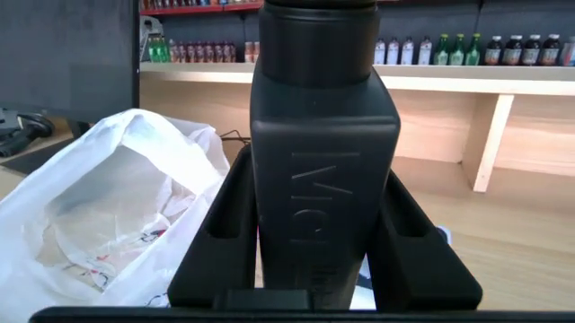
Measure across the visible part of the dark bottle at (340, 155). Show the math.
Real size ≈ 3.2 cm
Endpoints: (252, 155), (393, 155)
Size in pixels = 393 - 252 = 141 px
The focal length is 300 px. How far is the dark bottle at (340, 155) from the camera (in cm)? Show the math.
Depth = focal length * real size / size in pixels = 300 * 3.2 / 141 = 6.8 cm
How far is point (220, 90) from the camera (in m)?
0.659
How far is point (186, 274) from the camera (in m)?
0.068
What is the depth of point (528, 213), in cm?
40.2
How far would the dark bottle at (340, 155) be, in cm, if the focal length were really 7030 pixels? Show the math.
Depth = focal length * real size / size in pixels = 7030 * 3.2 / 141 = 159.5 cm
